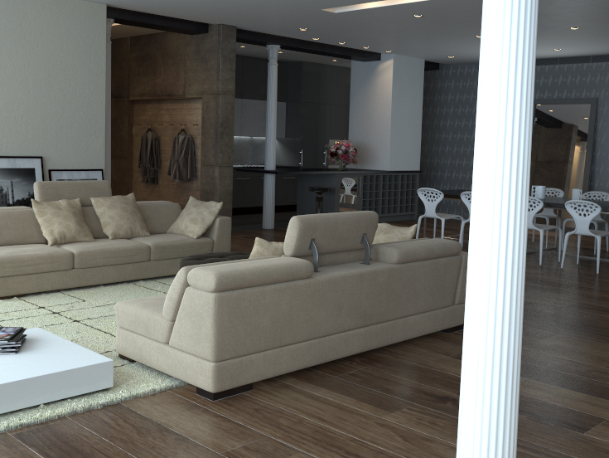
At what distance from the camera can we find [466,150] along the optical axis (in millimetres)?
14037

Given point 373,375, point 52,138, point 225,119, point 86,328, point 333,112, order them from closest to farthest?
point 373,375
point 86,328
point 52,138
point 225,119
point 333,112

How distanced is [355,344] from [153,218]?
3.64 m

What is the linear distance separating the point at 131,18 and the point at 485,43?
805 cm

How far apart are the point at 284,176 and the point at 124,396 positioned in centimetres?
1066

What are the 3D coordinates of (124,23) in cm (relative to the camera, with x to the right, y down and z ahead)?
(-240, -273, 971)

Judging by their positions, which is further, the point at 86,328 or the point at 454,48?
the point at 454,48

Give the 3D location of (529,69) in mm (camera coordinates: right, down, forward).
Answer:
(671, -475, 2171)

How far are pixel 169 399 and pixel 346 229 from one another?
5.25ft

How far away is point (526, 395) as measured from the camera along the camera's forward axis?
167 inches

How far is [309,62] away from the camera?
47.8 ft

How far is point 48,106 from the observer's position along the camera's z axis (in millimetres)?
8478

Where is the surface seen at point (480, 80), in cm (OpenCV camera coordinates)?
(54, -45, 223)

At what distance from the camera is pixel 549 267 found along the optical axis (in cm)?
880

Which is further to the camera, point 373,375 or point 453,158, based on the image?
point 453,158

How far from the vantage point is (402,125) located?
1324cm

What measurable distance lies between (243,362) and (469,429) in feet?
6.43

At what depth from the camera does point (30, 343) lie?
430 centimetres

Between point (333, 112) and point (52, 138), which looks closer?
point (52, 138)

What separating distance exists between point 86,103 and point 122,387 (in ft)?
18.2

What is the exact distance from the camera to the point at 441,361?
4.84 metres

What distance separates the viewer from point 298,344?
438 cm

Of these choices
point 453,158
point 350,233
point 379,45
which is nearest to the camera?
point 350,233
